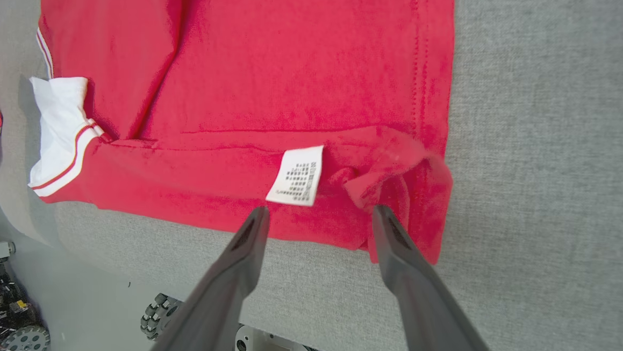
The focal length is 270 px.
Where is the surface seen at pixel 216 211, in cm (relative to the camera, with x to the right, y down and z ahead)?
(-6.3, 2.4, 17.8)

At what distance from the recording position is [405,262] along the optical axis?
2.97 inches

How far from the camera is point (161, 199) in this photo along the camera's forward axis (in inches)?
7.71

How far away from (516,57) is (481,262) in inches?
3.77

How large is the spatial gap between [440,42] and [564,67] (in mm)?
52

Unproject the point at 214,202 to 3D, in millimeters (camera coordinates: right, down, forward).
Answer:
(-63, 18, 177)

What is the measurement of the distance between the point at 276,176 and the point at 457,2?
0.395ft

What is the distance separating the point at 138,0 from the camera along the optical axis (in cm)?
18.6

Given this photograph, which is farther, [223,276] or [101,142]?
[101,142]

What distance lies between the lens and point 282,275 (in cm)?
17.8

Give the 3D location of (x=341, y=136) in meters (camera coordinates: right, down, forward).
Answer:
(0.015, -0.020, 0.136)

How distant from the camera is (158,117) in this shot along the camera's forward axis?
0.198m

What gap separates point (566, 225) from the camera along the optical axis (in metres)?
0.112

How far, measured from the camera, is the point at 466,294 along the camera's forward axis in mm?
134

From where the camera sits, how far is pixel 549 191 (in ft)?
0.372

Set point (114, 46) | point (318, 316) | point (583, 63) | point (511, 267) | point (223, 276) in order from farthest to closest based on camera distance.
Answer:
point (114, 46) > point (318, 316) > point (511, 267) > point (583, 63) > point (223, 276)

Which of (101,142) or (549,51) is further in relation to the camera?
(101,142)

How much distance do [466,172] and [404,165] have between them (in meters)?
0.032

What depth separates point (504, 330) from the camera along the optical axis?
130 millimetres

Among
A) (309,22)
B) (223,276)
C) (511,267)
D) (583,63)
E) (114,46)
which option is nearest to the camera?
(223,276)

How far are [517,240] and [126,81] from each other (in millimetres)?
276

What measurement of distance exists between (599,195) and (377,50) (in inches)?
4.58

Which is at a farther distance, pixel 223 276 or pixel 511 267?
pixel 511 267
